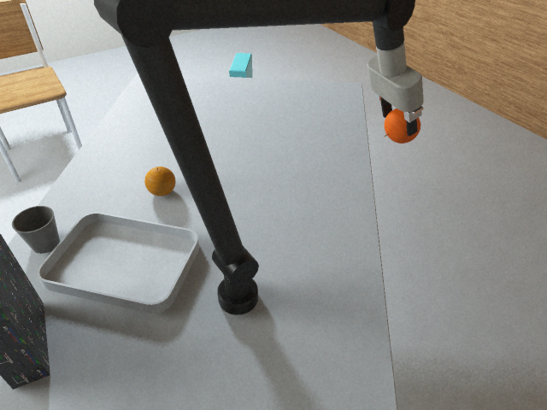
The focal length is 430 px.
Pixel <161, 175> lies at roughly 1108 mm from the camera.
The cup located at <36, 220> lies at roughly 1016 mm from the camera.
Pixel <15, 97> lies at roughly 2301 mm from the camera.
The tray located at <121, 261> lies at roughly 981 mm from the camera.
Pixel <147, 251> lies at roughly 1004 mm from the camera.
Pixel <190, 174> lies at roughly 618 mm from the camera.
